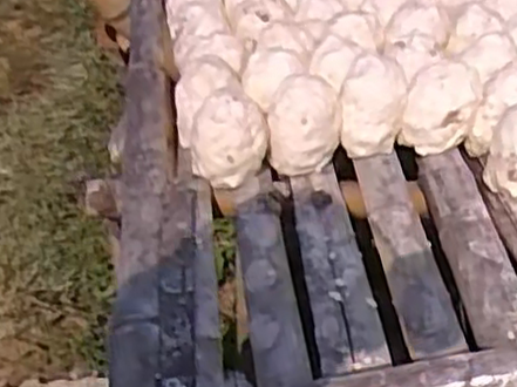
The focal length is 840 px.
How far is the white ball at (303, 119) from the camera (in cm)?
95.0
